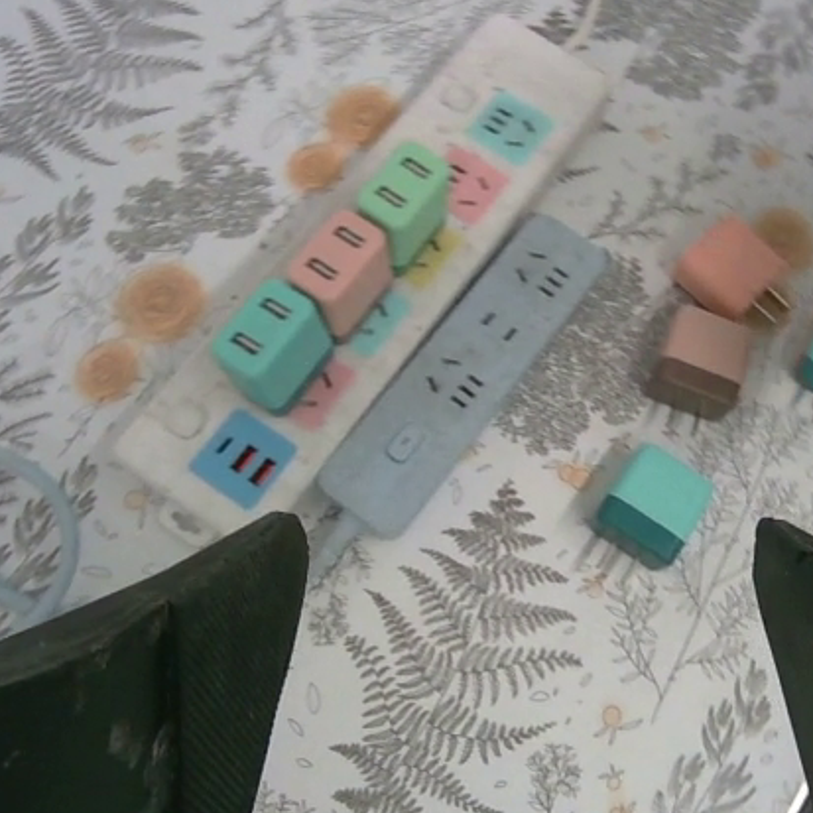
Question: If a spotlight crossed the photo starting at the left edge, would it light the long white power strip near (558,69) after or before lighting the centre?
A) before
B) after
Answer: B) after

Question: If pixel rows were numbered from the bottom of the photo upward, which of the pale grey-blue power strip near (471,375) or the long white power strip near (558,69) would sit on a lower-numbered row?
A) the pale grey-blue power strip
B) the long white power strip
Answer: A) the pale grey-blue power strip

